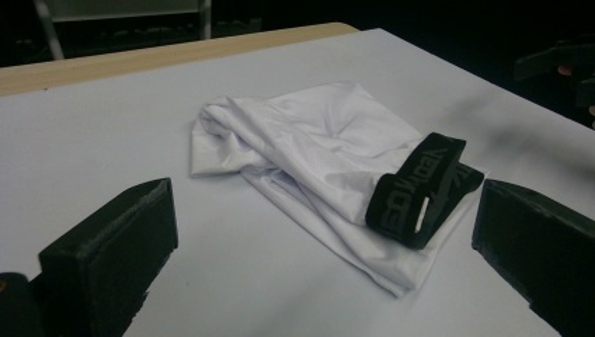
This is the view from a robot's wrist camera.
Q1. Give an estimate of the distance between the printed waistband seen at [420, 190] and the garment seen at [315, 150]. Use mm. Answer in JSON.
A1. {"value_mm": 99}

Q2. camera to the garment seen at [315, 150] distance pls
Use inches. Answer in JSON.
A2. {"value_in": 11}

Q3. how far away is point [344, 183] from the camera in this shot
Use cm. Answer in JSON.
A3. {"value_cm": 26}

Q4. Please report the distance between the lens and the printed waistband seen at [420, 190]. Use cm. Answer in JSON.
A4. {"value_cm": 22}

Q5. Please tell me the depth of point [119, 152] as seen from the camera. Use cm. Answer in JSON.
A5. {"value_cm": 25}

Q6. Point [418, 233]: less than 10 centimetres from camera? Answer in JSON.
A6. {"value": false}

